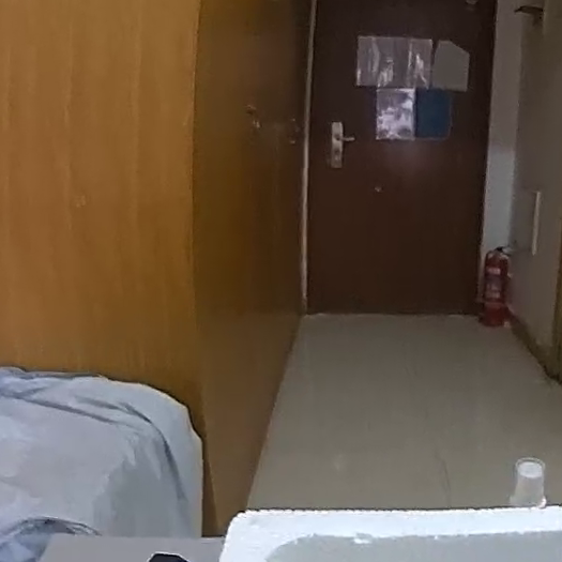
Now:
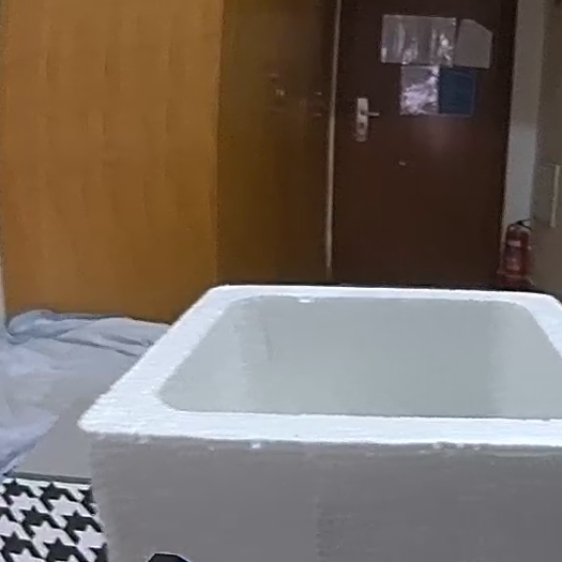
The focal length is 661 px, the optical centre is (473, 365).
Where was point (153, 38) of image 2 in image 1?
[122, 72]
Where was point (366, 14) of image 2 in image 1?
[340, 35]
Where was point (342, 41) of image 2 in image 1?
[315, 62]
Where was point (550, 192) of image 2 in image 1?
[531, 218]
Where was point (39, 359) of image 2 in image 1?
[9, 424]
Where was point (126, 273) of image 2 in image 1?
[98, 328]
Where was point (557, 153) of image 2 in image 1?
[538, 178]
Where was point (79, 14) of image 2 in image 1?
[42, 46]
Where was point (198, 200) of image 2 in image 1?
[173, 250]
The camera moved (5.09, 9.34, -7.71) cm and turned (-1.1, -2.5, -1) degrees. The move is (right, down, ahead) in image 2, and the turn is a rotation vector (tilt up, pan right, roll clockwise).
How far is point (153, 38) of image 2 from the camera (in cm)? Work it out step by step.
In image 1: (122, 72)
Lens distortion: too large to triangulate
Depth ≈ 117.5 cm
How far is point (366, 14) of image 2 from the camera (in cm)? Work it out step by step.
In image 1: (340, 35)
Lens distortion: too large to triangulate
Depth ≈ 342.9 cm
